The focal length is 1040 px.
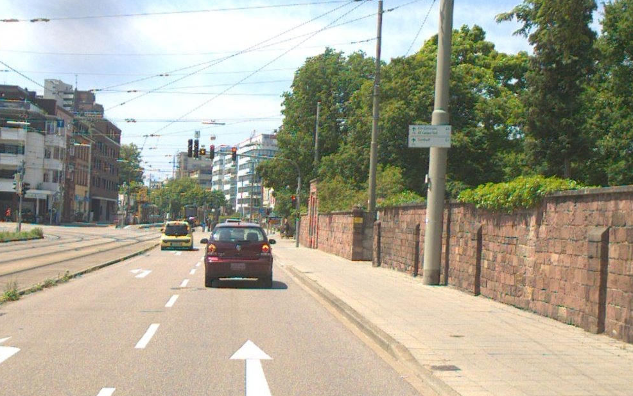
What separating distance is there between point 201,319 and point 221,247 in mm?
7716

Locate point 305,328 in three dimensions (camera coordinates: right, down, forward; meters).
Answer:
(-0.16, 1.78, 14.79)

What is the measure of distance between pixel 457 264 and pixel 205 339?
11.8m

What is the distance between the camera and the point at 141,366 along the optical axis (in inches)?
423

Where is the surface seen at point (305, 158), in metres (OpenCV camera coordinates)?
(-0.83, -2.77, 76.42)

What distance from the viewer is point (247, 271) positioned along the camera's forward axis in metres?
23.5

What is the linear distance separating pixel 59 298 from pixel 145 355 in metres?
8.33

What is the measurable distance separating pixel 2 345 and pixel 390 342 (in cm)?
470

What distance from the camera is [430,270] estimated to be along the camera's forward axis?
24.8 m

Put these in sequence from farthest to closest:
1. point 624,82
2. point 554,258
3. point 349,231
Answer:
point 624,82
point 349,231
point 554,258

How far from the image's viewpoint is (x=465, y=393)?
9.28 meters

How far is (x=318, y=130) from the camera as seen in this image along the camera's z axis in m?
75.9

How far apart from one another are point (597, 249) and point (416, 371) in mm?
4976

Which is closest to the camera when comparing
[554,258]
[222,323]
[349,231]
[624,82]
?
[222,323]

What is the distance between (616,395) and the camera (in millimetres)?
9167

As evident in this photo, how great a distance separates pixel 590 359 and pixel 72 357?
5.70 m

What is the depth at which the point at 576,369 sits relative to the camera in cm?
1062

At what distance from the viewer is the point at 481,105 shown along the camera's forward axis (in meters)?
65.1

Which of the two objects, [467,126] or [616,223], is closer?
[616,223]

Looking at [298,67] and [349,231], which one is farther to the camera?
[298,67]

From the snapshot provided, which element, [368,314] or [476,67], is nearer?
[368,314]

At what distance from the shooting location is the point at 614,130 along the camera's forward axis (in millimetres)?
55733

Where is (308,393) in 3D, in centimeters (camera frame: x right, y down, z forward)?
(-7, 167, 928)
